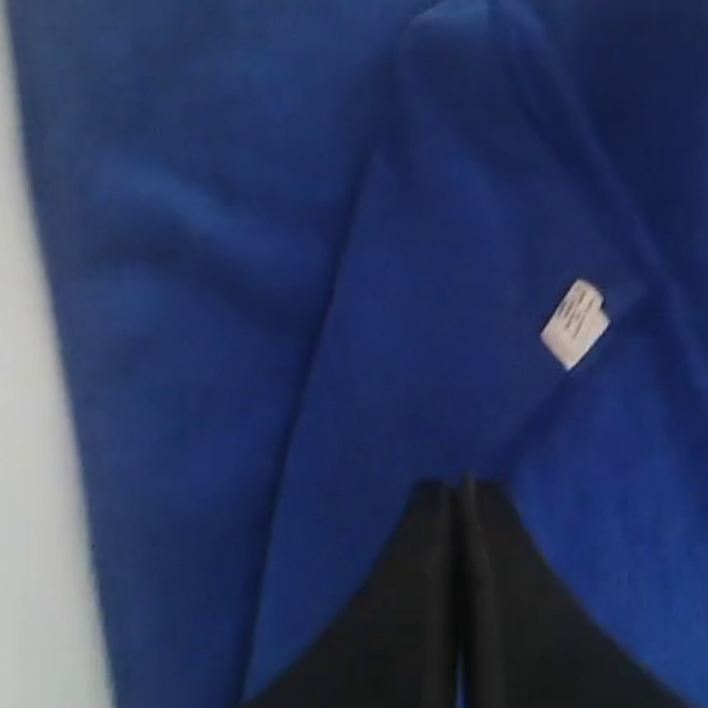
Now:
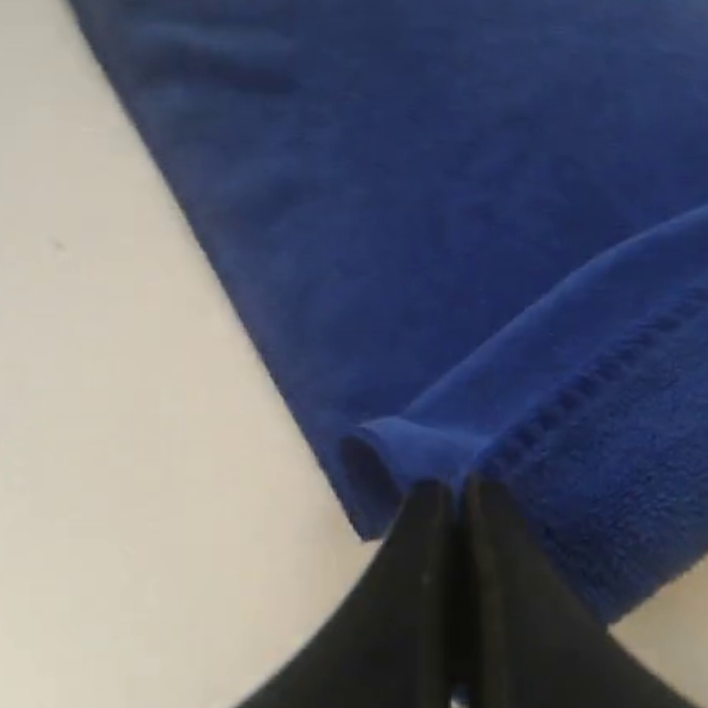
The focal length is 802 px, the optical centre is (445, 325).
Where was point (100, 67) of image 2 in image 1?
[30, 231]
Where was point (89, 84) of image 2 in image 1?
[0, 252]
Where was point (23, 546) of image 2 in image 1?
out of view
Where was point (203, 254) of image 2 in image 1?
[106, 609]
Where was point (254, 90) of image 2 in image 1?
[273, 348]
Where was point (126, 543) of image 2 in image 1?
out of view
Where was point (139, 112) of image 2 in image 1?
[78, 332]
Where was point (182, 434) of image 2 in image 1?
out of view
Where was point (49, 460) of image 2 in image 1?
out of view
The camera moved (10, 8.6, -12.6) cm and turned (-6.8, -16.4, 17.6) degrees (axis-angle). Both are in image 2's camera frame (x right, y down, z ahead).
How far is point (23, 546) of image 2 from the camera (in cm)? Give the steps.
Same point in image 1: out of view, so can't triangulate
Estimated depth ≈ 30.9 cm
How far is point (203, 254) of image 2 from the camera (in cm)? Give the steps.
Same point in image 1: (106, 609)
Lens distortion: small
With the camera's turn undone = (106, 609) rotated by (6.8, 16.4, -17.6) degrees = (434, 540)
Disparity in y = 540 − 254 = 286 px
Pixels from centre = 540 − 325 = 215 px
Depth = (focal length × move down − pixels from centre × move ahead) ÷ disparity = (802 × 8.6 − 215 × (-12.6)) ÷ 286 = (6897.2 − (-2709)) ÷ 286 = 9606.2 ÷ 286 = 33.6 cm
